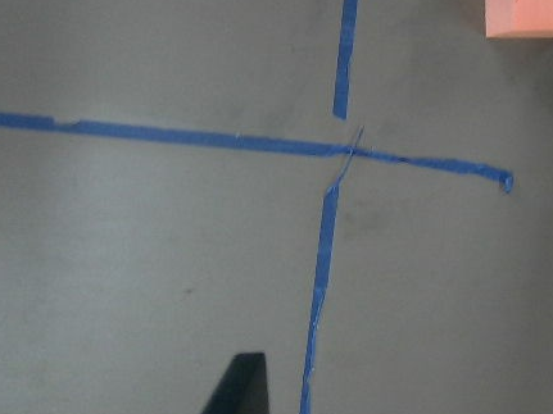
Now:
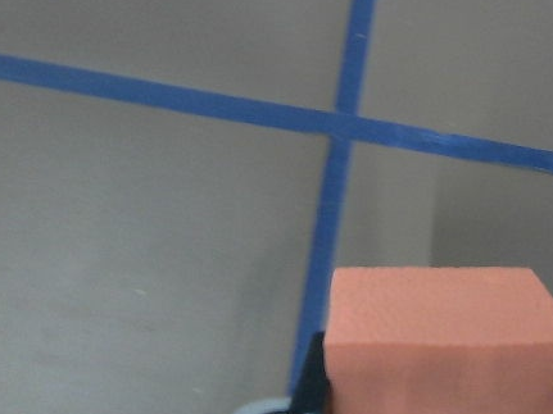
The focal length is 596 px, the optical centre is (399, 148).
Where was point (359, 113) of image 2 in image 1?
out of view
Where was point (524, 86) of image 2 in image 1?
out of view
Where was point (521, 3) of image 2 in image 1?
out of view
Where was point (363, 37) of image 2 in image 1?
out of view
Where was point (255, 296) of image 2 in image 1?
out of view
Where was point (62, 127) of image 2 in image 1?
out of view
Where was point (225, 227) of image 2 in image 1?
out of view
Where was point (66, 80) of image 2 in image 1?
out of view
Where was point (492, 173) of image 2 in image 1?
out of view
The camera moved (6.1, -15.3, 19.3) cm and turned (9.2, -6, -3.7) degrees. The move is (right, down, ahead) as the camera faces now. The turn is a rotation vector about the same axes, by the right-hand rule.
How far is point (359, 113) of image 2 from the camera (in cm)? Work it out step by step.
In image 1: out of view, so can't triangulate
Estimated depth ≈ 24.1 cm
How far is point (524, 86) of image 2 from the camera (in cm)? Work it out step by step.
In image 1: out of view, so can't triangulate
Estimated depth ≈ 24.4 cm
